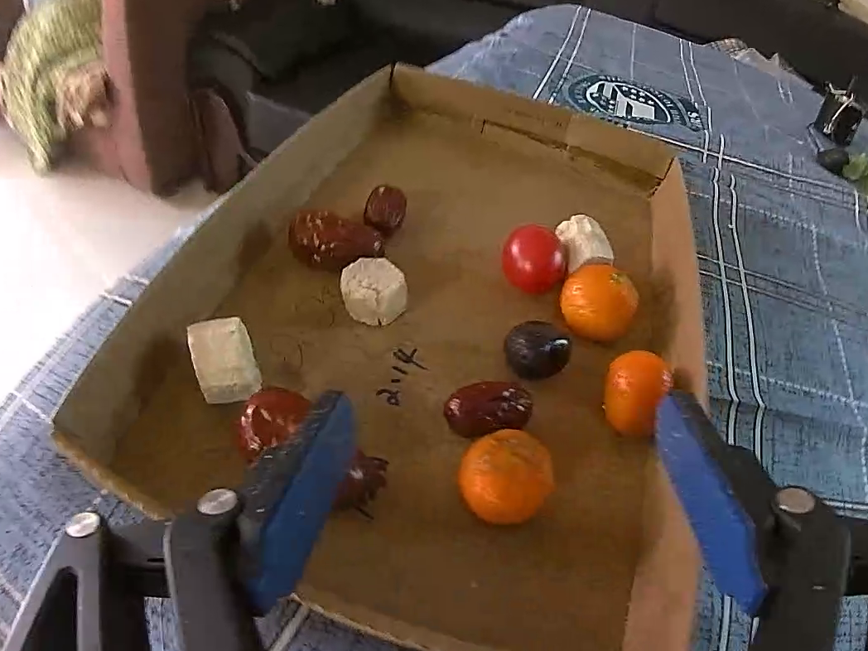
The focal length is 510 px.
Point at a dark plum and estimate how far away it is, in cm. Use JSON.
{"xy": [537, 348], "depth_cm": 19.6}
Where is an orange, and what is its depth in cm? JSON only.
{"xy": [506, 476], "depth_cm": 14.7}
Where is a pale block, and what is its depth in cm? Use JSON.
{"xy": [585, 238], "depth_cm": 24.2}
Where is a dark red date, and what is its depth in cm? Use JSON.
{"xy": [270, 418], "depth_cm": 14.1}
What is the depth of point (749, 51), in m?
0.915
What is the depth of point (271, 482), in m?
0.074
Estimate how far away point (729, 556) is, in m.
0.067
